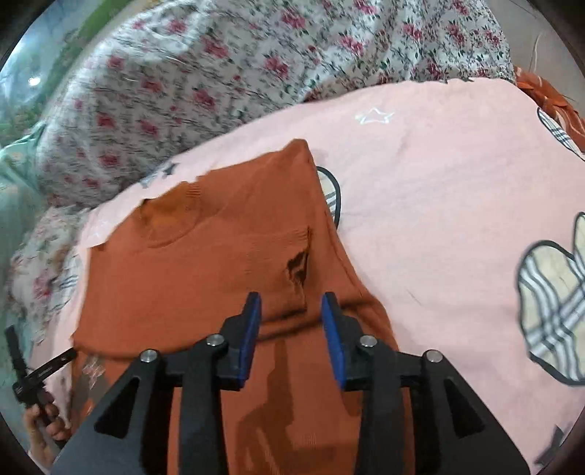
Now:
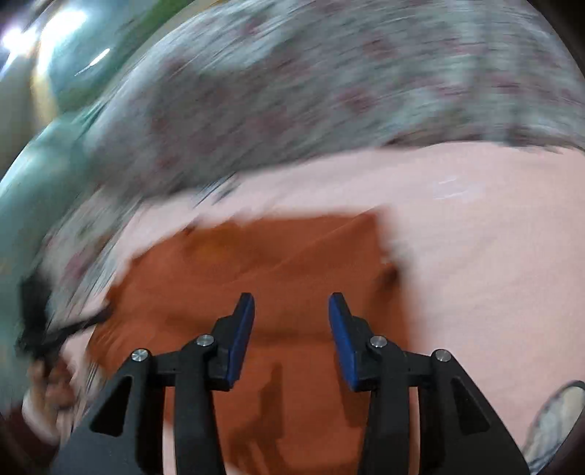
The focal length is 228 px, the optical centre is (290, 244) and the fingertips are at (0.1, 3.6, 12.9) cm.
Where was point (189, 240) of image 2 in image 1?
[146, 208]
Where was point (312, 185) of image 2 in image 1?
[246, 142]
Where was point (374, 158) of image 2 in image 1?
[298, 111]
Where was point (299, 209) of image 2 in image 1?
[238, 160]
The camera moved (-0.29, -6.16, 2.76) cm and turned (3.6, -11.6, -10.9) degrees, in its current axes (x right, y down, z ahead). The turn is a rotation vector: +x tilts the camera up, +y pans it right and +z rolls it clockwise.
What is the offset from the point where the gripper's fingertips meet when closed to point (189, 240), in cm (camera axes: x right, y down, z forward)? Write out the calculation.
In image 1: (146, 208)
Lens distortion: too large to triangulate
Estimated depth ≈ 33.0 cm
Right of the camera ≈ -15.8 cm
Down from the camera ≈ -0.6 cm
Offset = (right, down, depth) - fingertips = (-15.8, -0.6, 33.0) - (0.1, 3.6, 12.9) = (-15.9, -4.2, 20.1) cm
Would the fingertips close on that exact spot? no
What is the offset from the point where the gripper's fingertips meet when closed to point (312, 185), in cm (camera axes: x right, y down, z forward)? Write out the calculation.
In image 1: (246, 142)
Lens distortion: too large to triangulate
Estimated depth ≈ 31.9 cm
Right of the camera ≈ 3.2 cm
Down from the camera ≈ -8.5 cm
Offset = (right, down, depth) - fingertips = (3.2, -8.5, 31.9) - (0.1, 3.6, 12.9) = (3.1, -12.1, 19.0) cm
Would the fingertips close on that exact spot? no
